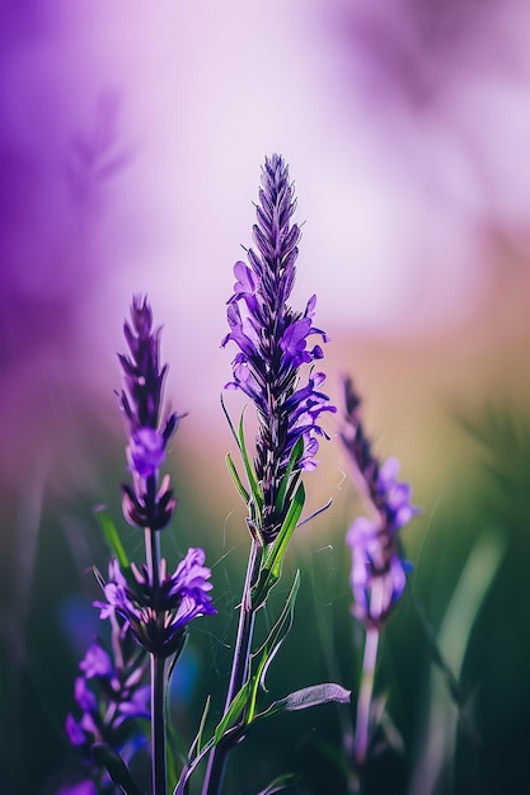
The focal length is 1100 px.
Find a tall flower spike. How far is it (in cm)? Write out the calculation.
Position in the image: (276, 346)
Endpoints: (268, 159), (272, 540)
Size in the image = sqrt((272 - 268)^2 + (540 - 159)^2) = 381 px
True size ≈ 6.2 cm
Distance from the camera = focal length * true size / size in the image = 1100 * 6.2 / 381 = 17.9 cm
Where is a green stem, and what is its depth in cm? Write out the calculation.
Position in the image: (235, 672)
Endpoints: (212, 794), (258, 545)
Size in the image = sqrt((258 - 212)^2 + (794 - 545)^2) = 253 px
True size ≈ 4.1 cm
Distance from the camera = focal length * true size / size in the image = 1100 * 4.1 / 253 = 17.8 cm
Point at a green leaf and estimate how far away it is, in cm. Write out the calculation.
Position in the image: (272, 647)
Endpoints: (245, 721), (299, 570)
Size in the image = sqrt((299 - 245)^2 + (721 - 570)^2) = 160 px
True size ≈ 2.7 cm
Distance from the camera = focal length * true size / size in the image = 1100 * 2.7 / 160 = 18.6 cm
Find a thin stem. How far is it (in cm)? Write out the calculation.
Position in the image: (366, 695)
Endpoints: (359, 765), (373, 627)
Size in the image = sqrt((373 - 359)^2 + (765 - 627)^2) = 139 px
True size ≈ 2.7 cm
Distance from the camera = focal length * true size / size in the image = 1100 * 2.7 / 139 = 21.4 cm
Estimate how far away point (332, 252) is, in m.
0.238
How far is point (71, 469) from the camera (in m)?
0.246
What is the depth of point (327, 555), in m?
0.233
